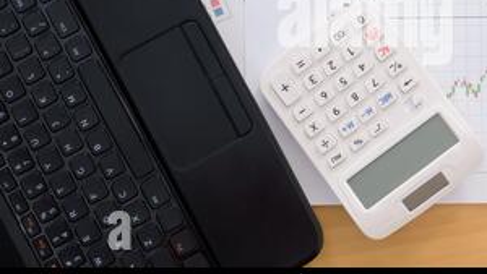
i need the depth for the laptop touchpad That's 84.9 cm.
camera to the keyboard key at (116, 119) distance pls The camera is 83.5 cm from the keyboard key at (116, 119).
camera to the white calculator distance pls I'd estimate 86.3 cm.
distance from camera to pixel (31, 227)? Roughly 82.7 cm from the viewpoint.
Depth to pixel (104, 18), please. 84.6 cm or so.
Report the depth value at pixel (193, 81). Roughly 85.0 cm from the viewpoint.
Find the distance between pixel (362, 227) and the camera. Estimated at 85.2 cm.
